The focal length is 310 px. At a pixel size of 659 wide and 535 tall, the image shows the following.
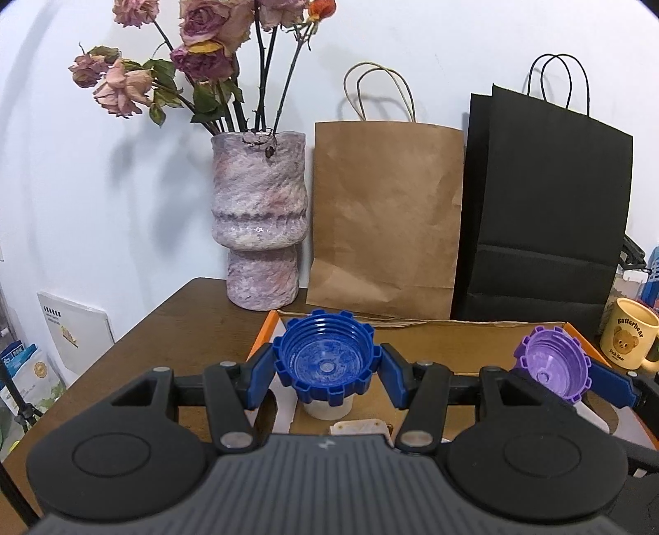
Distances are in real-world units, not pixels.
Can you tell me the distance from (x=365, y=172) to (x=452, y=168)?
0.381 ft

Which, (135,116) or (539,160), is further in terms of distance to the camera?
(135,116)

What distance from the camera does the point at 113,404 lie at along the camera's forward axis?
0.213ft

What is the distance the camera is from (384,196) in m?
0.388

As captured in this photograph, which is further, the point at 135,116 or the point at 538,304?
the point at 135,116

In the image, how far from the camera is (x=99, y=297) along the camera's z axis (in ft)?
2.109

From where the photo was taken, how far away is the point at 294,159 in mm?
362

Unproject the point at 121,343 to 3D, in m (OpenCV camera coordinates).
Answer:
(-0.267, 0.088, 0.326)

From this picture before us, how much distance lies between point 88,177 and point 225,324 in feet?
1.706

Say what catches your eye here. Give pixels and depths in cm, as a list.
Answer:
- orange-edged cardboard box [453, 341]: 29.2 cm
- mottled pink vase [259, 222]: 36.6 cm
- purple cap [553, 366]: 14.3 cm
- brown paper bag [385, 222]: 39.5 cm
- black paper bag [543, 214]: 31.3 cm
- blue toothed cap [325, 362]: 15.0 cm

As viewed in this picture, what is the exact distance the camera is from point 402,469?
0.050 m

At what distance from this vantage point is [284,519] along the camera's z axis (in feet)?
0.123

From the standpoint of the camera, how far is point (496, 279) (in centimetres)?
35.0

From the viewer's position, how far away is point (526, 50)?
310mm

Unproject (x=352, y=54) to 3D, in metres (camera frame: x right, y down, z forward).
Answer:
(0.036, -0.328, 0.371)

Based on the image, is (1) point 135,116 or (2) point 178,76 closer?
(2) point 178,76

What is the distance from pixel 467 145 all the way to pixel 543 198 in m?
0.132
